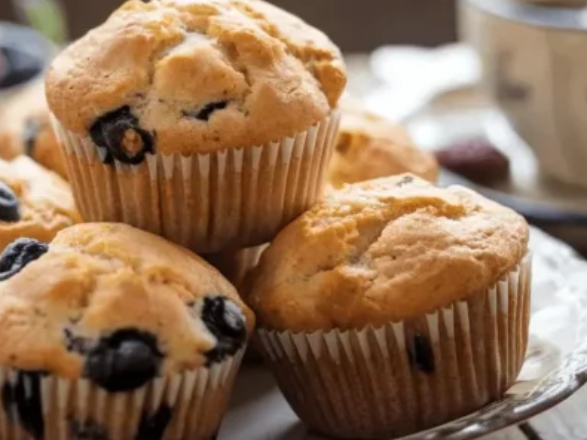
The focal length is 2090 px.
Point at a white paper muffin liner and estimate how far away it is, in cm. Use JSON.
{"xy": [95, 412], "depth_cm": 50.2}
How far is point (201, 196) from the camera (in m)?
0.558
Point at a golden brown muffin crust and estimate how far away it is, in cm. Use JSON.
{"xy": [89, 301], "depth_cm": 50.8}
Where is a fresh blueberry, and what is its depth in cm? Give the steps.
Pixel: (122, 360)
Endpoints: (83, 369), (161, 353)
Span in pixels = √((161 - 83)² + (369 - 353)²) = 80 px
True span ≈ 1.9 cm
Distance = focal length · true span / span in pixels = 2090 · 1.9 / 80 = 49.6 cm
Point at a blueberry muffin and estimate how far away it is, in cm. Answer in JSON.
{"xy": [97, 347], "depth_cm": 50.0}
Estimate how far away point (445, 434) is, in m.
0.505
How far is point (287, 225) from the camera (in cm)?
56.6
